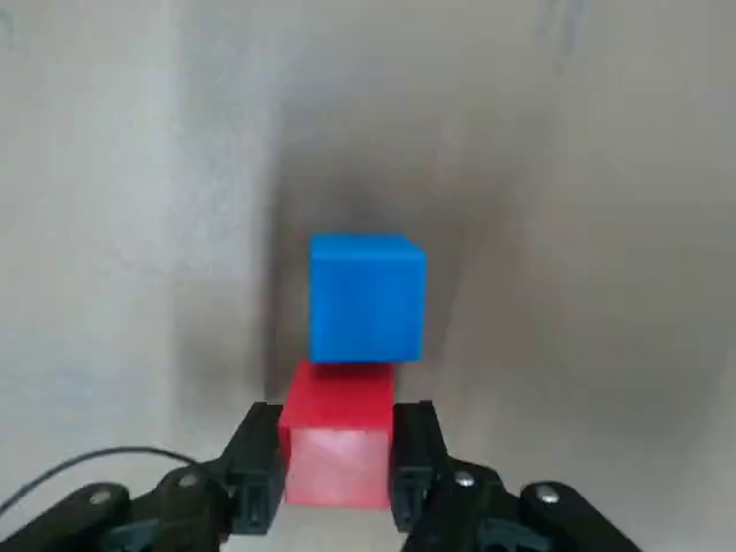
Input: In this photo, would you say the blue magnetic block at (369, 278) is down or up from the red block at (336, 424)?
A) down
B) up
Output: B) up
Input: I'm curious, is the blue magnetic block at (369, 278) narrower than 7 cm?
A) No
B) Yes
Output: B) Yes
